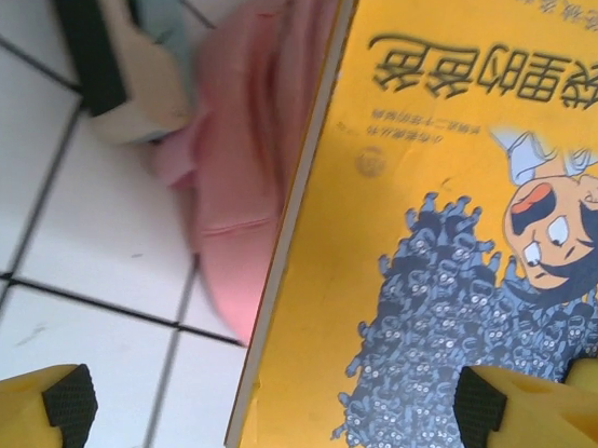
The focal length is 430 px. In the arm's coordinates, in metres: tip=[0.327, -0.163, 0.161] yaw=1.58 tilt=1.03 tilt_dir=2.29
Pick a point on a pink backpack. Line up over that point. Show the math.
Pink backpack: at (249, 185)
Going straight down, the gripper lands at: (6, 334)
Gap right in the image ≈ 0.094 m
Gap up in the image ≈ 0.076 m
Image right, in the arm's axes = (cos(yaw), sin(yaw)) = (cos(1.58), sin(1.58)) = (-0.009, 1.000)
Image up, in the arm's axes = (-sin(yaw), cos(yaw)) = (-1.000, -0.009)
Move = gap right * image right + gap up * image up = 0.094 * (-0.009, 1.000) + 0.076 * (-1.000, -0.009) = (-0.077, 0.093) m
Goal = tip + move = (0.327, -0.163) + (-0.077, 0.093) = (0.250, -0.070) m
Distance to move = sqrt((-0.077)^2 + 0.093^2) = 0.121 m
Lined up already (within 0.02 m)? 0.121 >= 0.02, so no
